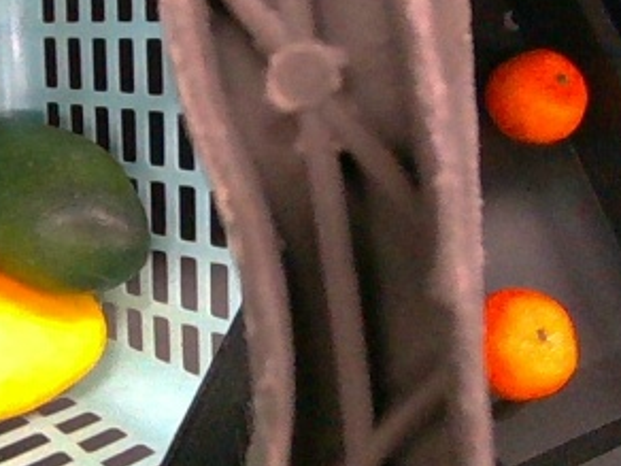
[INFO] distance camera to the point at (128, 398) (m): 0.309
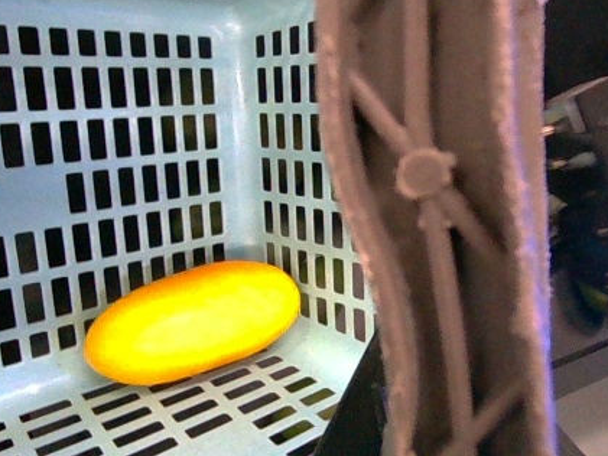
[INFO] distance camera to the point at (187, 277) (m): 0.323
